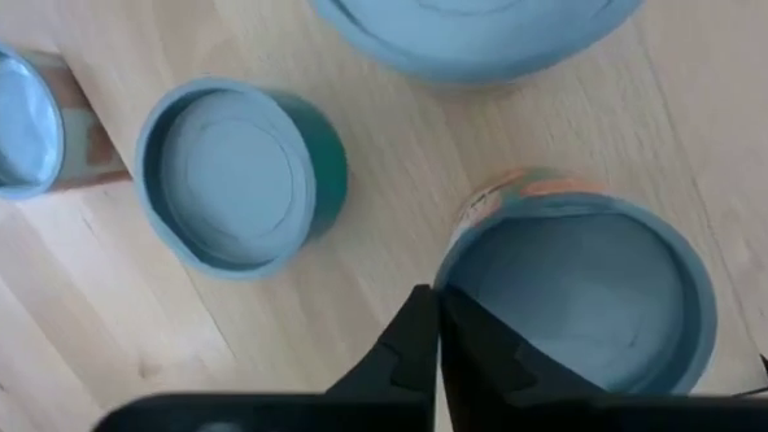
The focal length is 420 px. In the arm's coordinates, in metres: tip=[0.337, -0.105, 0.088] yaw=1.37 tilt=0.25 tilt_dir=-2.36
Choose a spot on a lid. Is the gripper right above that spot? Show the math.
Lid: at (22, 117)
Going straight down, the gripper lands at: (453, 250)
Offset right in the picture ≈ -0.188 m
Offset up in the picture ≈ 0.052 m
Picture right, in the arm's axes = (cos(yaw), sin(yaw)) = (cos(1.37), sin(1.37)) = (0.199, 0.980)
Picture up, in the arm's axes = (-sin(yaw), cos(yaw)) = (-0.980, 0.199)
Move = offset right · picture right + offset up · picture up = -0.188 · (0.199, 0.980) + 0.052 · (-0.980, 0.199) = (-0.088, -0.174) m
New position = tip + move = (0.337, -0.105) + (-0.088, -0.174) = (0.249, -0.279) m
Distance to move = √((-0.088)² + (-0.174)²) = 0.195 m
Lined up (within 0.02 m)? 0.195 ≥ 0.02, so no
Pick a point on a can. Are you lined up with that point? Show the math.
Can: at (51, 153)
Going straight down, the gripper lands at: (453, 250)
Offset right in the picture ≈ -0.176 m
Offset up in the picture ≈ 0.037 m
Picture right, in the arm's axes = (cos(yaw), sin(yaw)) = (cos(1.37), sin(1.37)) = (0.199, 0.980)
Picture up, in the arm's axes = (-sin(yaw), cos(yaw)) = (-0.980, 0.199)
Move = offset right · picture right + offset up · picture up = -0.176 · (0.199, 0.980) + 0.037 · (-0.980, 0.199) = (-0.071, -0.165) m
New position = tip + move = (0.337, -0.105) + (-0.071, -0.165) = (0.266, -0.270) m
Distance to move = √((-0.071)² + (-0.165)²) = 0.180 m
Lined up (within 0.02 m)? 0.180 ≥ 0.02, so no
